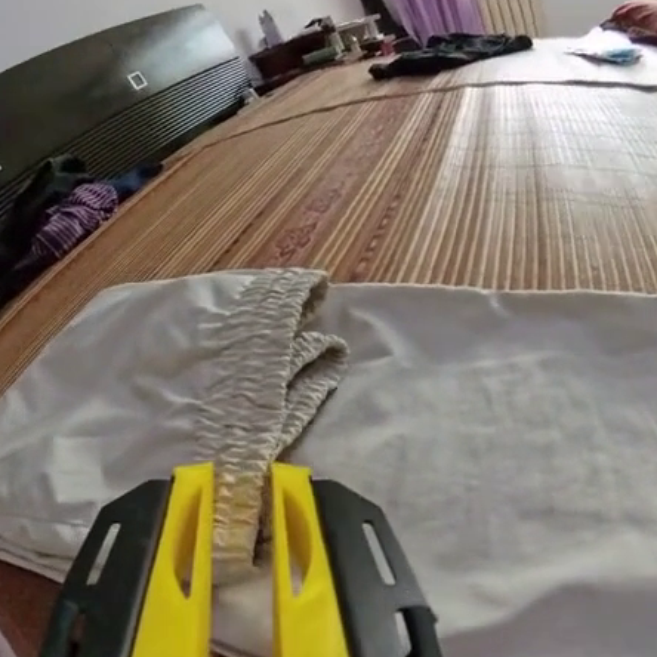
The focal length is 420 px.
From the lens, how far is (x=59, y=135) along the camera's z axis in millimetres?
1443

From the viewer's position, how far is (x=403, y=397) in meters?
0.289

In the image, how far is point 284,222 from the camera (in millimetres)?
620

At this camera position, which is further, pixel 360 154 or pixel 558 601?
pixel 360 154

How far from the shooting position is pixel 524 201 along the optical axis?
48.5cm

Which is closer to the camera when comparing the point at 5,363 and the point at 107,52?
the point at 5,363

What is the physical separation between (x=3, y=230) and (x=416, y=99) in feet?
4.148

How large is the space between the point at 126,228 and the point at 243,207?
0.381 meters

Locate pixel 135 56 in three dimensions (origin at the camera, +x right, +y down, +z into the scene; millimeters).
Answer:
(-856, -1409, 1773)

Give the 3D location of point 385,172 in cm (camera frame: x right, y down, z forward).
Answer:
(9.5, -24.4, 65.8)

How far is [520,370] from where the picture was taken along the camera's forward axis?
27.8cm

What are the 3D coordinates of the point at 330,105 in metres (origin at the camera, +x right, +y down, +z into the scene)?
(0.031, -0.643, 1.169)

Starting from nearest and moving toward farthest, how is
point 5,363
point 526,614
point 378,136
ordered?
point 526,614 < point 5,363 < point 378,136

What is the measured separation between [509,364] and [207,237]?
21.37 inches

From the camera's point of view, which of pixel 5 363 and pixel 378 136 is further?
pixel 378 136

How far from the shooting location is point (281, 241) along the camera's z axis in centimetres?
57.5

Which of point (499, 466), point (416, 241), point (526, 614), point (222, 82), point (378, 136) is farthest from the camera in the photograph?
point (222, 82)

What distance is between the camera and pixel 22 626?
219 millimetres

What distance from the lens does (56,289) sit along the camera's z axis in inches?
31.78

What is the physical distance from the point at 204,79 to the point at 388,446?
2507mm

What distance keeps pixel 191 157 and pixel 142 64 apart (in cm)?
104.3

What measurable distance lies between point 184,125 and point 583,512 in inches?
90.67

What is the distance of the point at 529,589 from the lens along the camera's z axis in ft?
0.569
